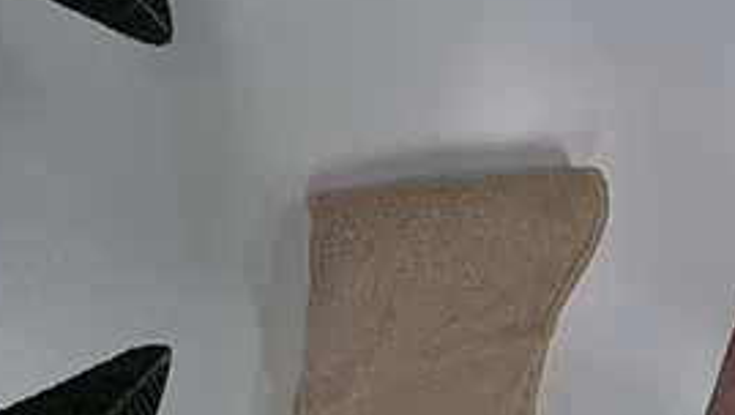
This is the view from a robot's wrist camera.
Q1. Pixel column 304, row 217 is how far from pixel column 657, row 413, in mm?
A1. ~456 mm

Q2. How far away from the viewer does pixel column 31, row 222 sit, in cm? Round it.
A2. Its depth is about 24 cm.

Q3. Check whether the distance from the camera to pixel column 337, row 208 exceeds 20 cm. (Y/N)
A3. Y

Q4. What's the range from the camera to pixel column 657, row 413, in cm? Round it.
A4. It's roughly 56 cm from the lens.

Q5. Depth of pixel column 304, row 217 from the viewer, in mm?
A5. That's 287 mm.

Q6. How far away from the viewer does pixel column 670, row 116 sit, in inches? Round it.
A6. About 14 in from the camera.

